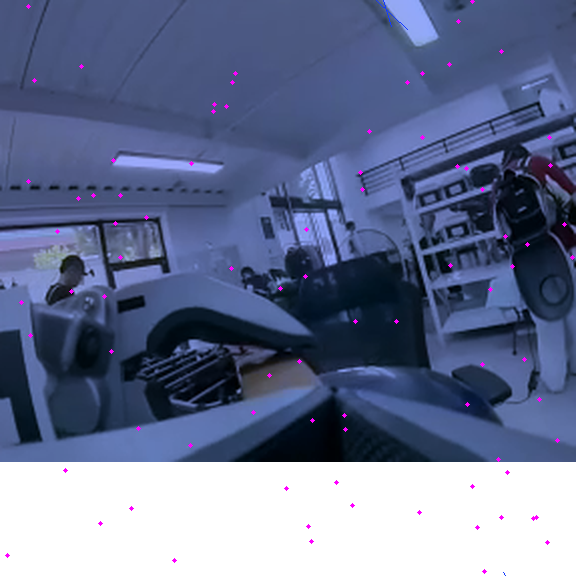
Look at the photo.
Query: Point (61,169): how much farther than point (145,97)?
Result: 0.63m
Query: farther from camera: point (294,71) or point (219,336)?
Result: Point (294,71)
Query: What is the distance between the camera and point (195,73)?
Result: 2.30m
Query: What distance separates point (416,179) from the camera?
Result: 3.14m
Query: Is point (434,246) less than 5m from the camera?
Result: Yes
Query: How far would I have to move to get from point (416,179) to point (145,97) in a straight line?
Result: 2.78m
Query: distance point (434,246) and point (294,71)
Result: 2.19m
